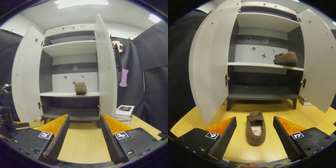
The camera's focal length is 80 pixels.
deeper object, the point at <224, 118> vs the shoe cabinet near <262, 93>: the shoe cabinet near <262, 93>
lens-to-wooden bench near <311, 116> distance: 33.6 centimetres
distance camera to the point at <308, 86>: 32.7 centimetres
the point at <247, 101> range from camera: 56.6 centimetres
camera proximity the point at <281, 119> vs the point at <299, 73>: the point at <281, 119>
